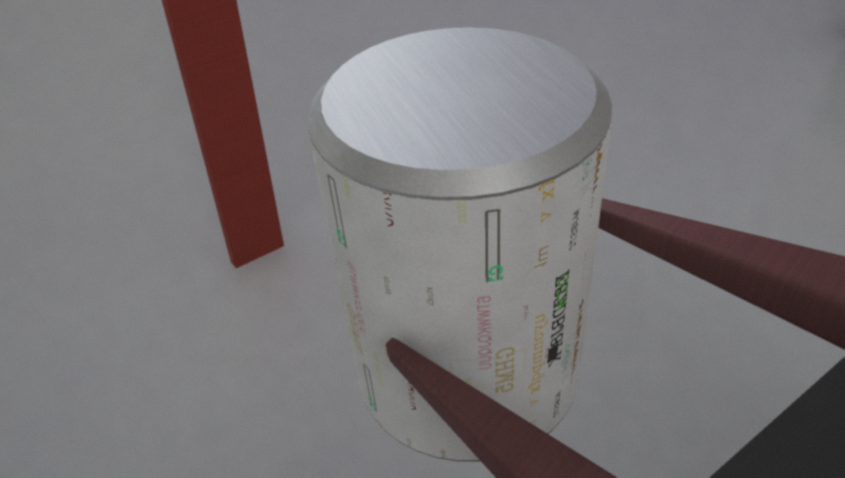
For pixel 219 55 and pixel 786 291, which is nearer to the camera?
pixel 786 291

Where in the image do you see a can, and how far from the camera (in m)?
(463, 218), 0.153 m

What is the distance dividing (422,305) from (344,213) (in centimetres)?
2.9

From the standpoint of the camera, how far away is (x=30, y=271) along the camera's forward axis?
81.60 inches

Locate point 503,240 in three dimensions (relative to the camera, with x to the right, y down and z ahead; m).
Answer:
(0.018, 0.000, 0.159)

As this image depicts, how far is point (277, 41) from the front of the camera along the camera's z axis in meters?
3.167

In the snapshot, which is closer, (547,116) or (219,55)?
(547,116)

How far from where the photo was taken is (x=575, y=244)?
0.570 feet

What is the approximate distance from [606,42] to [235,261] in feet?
6.294

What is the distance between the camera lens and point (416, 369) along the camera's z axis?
17.6 centimetres

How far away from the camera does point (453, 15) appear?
3335mm

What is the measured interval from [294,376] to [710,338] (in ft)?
3.456

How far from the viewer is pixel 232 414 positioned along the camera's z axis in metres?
1.686

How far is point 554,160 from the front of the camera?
0.153 metres

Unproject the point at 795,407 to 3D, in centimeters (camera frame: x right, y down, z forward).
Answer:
(29.4, 13.3, 56.8)

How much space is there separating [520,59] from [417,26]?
3205 millimetres

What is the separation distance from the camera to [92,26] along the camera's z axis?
3322mm

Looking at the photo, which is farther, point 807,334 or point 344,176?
point 807,334
